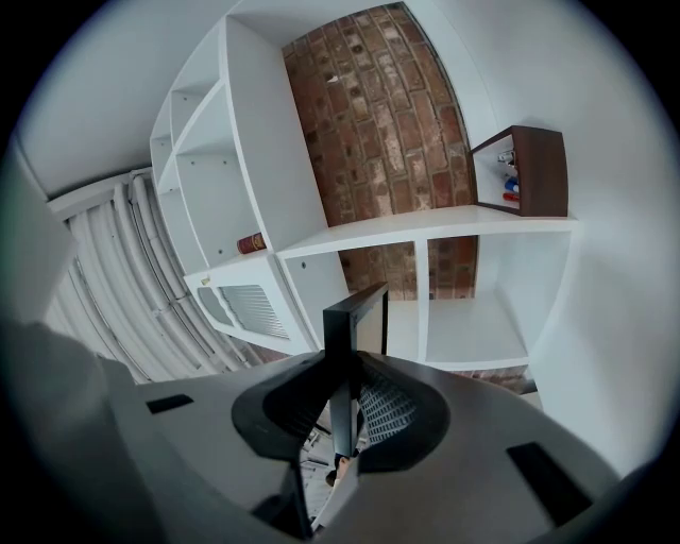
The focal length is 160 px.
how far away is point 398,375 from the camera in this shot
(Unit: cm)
It's roughly 7.1 centimetres from the lens.

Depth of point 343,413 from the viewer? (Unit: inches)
It's about 3.5 inches away.

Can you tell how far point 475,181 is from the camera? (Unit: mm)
It's 291 millimetres away.

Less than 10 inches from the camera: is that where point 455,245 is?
No.

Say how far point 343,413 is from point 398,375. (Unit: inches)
I get 2.1 inches.

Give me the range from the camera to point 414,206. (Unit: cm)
Maybe 43.1 centimetres.

